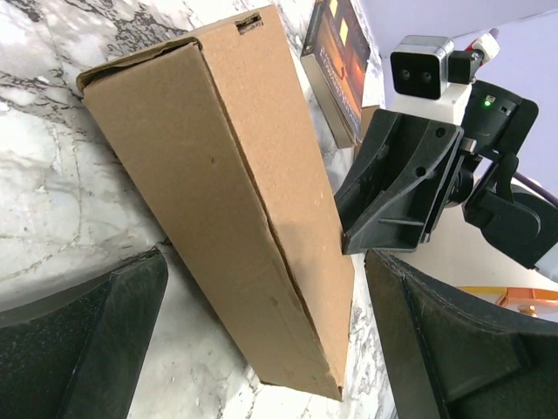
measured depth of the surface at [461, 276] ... 473 mm
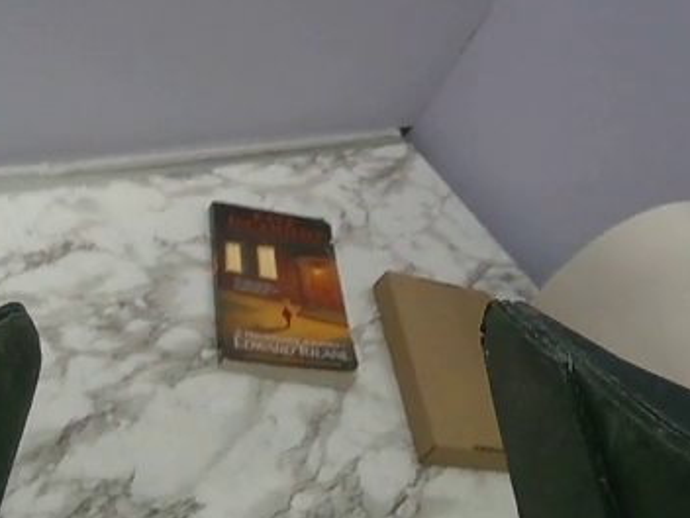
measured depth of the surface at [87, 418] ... 568 mm
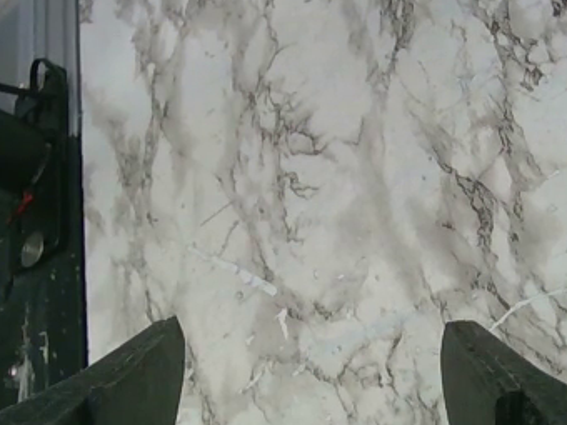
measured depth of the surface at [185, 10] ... 547 mm
